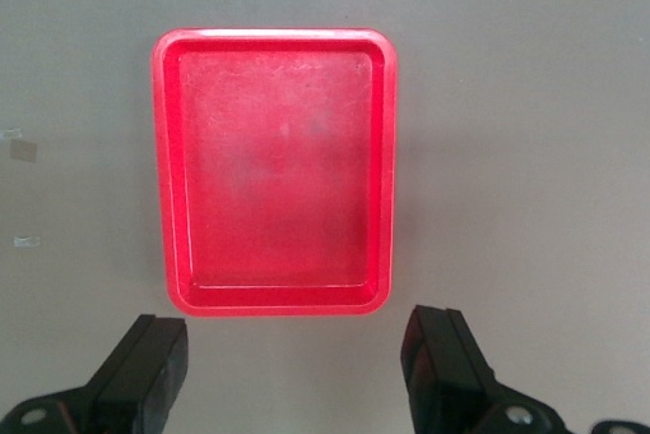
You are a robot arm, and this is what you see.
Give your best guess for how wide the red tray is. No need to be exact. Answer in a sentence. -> The red tray is approximately 26 cm in width.
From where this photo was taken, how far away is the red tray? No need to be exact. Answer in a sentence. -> From the viewpoint of this photo, the red tray is 56 cm away.
